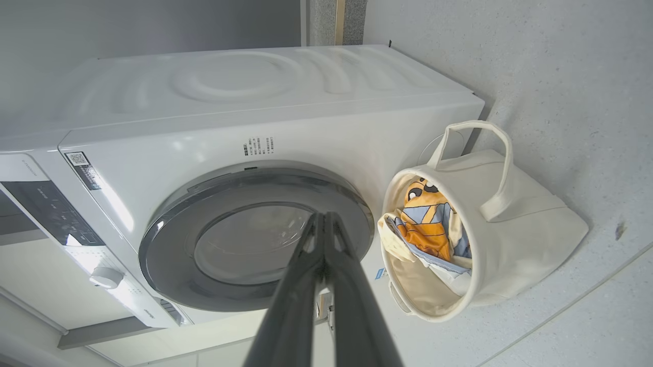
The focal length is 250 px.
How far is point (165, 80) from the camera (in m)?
0.50
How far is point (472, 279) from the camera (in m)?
0.36
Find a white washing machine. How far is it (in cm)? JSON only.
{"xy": [175, 158], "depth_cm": 41.3}
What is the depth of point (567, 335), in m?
0.43
